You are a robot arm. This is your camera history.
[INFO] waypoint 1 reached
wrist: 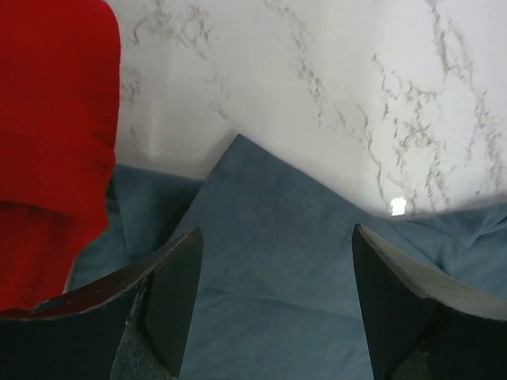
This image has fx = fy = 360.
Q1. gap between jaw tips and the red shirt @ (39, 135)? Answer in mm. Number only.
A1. 90

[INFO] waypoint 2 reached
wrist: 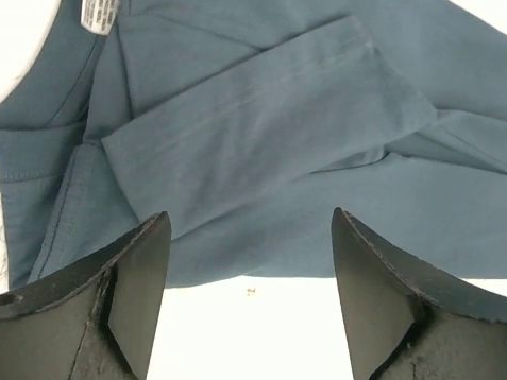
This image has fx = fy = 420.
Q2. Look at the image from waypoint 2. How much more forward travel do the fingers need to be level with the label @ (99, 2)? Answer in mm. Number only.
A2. 125

